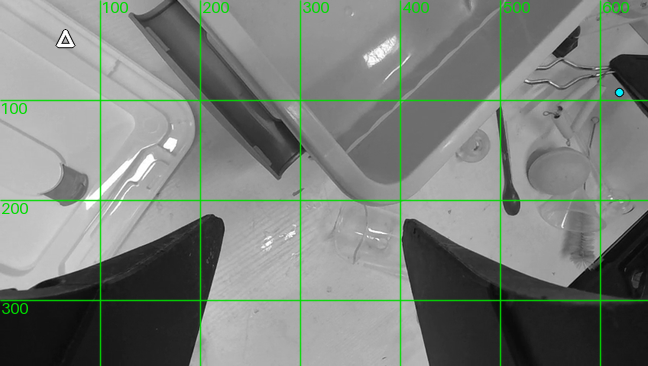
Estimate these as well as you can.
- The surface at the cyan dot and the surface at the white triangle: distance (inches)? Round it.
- 25 inches
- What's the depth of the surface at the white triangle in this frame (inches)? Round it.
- 10 inches
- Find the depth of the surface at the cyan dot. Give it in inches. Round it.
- 18 inches
